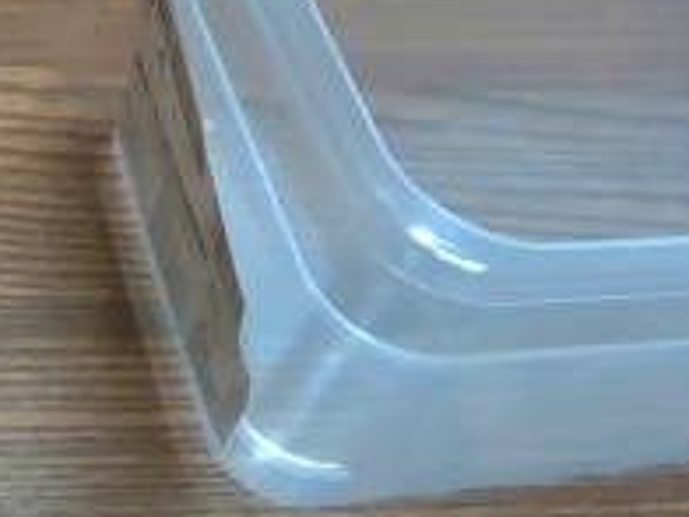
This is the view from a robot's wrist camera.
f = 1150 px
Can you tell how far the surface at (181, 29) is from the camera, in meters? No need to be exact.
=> 0.21 m
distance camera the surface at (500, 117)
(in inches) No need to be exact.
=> 13 in
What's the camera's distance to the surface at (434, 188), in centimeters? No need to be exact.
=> 31 cm
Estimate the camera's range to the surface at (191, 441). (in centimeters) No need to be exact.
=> 24 cm
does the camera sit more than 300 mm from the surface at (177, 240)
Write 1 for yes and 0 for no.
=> 0
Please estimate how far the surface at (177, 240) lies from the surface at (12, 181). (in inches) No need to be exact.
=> 2 in
